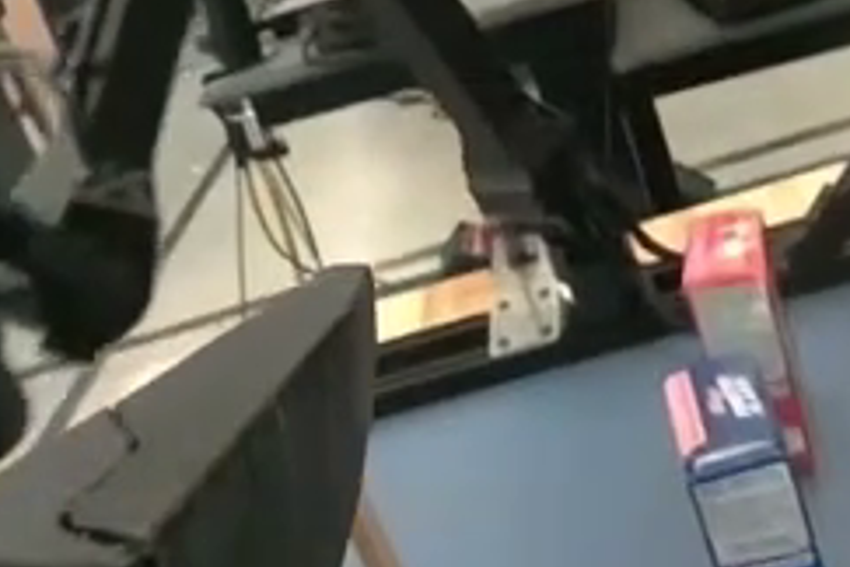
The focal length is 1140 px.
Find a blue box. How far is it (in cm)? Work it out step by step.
Location: (743, 488)
Edges: (708, 541), (805, 511)
Span in pixels = sqrt((805 - 708)**2 + (541 - 511)**2) = 102 px
Real span ~ 3.9 cm
Depth = focal length * real span / span in pixels = 1140 * 3.9 / 102 = 43.6 cm
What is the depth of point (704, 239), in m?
0.593
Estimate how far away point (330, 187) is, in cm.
357.1
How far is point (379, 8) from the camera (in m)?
0.636
